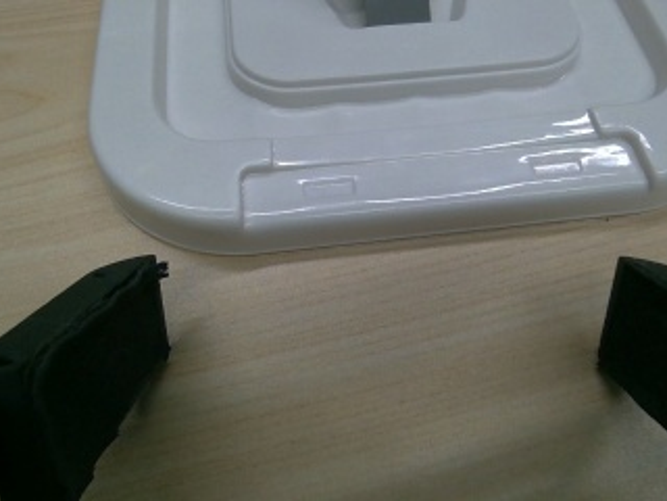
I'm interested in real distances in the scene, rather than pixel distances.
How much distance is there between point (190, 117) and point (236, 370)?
0.066 meters

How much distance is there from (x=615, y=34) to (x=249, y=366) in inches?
5.42

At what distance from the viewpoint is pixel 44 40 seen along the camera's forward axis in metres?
0.143

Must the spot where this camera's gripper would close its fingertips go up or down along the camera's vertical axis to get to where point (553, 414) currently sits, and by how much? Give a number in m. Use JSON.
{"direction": "down", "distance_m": 0.026}

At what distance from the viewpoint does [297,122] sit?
0.385 feet

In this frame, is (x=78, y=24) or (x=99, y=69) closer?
(x=99, y=69)

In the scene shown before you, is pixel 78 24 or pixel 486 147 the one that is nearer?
pixel 486 147

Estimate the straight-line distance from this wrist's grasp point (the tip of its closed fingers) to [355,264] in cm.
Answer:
1.1

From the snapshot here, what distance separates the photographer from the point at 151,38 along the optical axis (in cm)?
12.4

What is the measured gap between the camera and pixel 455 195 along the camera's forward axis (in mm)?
101

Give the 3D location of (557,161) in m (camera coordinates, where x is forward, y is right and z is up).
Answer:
(0.104, 0.052, 0.021)

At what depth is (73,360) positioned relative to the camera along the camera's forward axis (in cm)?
6.1

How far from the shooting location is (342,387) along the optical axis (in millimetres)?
94

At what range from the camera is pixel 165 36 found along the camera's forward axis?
0.130 metres

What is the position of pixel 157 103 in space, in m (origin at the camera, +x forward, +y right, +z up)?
(0.115, -0.044, 0.037)

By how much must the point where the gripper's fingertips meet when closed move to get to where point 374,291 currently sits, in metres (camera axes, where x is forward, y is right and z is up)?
(-0.010, -0.003, -0.002)

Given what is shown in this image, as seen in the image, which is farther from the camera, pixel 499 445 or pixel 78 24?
pixel 78 24

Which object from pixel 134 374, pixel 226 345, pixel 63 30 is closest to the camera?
pixel 134 374

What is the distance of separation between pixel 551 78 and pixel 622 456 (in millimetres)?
93

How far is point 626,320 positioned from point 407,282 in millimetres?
43

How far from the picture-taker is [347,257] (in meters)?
0.107

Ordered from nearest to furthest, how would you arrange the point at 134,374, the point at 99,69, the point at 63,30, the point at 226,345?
the point at 134,374, the point at 226,345, the point at 99,69, the point at 63,30

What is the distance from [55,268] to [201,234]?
0.122ft

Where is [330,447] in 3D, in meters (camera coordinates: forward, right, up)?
(0.089, -0.001, -0.039)

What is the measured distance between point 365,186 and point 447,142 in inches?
0.92

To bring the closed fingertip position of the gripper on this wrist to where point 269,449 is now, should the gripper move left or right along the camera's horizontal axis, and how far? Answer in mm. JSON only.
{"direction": "left", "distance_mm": 24}

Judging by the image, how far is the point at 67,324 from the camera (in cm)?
6.2
